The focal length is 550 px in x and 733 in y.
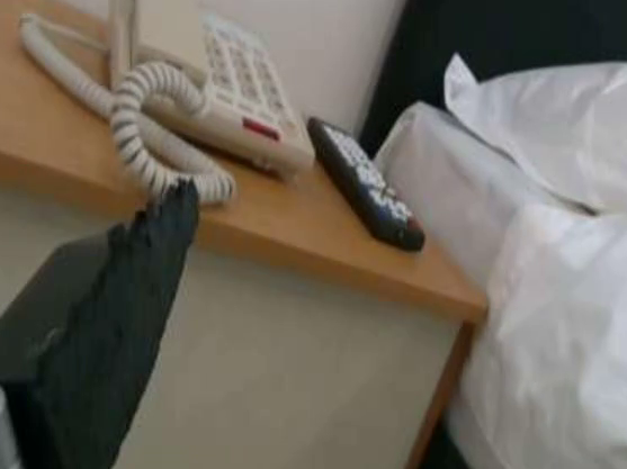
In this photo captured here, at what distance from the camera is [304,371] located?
40.7 cm

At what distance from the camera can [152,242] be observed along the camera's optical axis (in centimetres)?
10.4

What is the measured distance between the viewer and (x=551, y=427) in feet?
1.12

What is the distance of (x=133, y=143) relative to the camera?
0.29 m

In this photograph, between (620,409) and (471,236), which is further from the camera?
(471,236)

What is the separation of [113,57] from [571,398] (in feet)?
1.14

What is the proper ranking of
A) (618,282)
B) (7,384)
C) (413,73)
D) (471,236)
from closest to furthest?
(7,384) → (618,282) → (471,236) → (413,73)

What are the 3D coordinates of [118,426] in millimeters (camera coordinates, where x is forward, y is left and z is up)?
(94, 31, -23)

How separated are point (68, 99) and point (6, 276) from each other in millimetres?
97

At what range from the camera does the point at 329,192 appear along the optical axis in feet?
1.53

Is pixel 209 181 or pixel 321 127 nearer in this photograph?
pixel 209 181

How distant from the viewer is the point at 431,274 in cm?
42.7

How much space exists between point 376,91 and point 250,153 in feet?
1.11

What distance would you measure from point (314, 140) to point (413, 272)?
0.564 ft

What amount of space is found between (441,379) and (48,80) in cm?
34.0

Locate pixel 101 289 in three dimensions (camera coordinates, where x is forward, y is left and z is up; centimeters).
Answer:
(8.9, 3.2, -0.6)

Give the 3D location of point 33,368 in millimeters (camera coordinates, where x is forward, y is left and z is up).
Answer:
(76, 35, -13)

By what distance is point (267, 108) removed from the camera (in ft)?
1.43

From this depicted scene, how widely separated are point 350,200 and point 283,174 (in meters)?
0.06

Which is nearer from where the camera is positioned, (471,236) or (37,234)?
(37,234)

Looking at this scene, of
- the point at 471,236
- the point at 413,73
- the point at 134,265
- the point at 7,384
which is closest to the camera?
the point at 7,384

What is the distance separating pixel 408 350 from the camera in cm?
43.5

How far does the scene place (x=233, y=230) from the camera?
1.076 feet
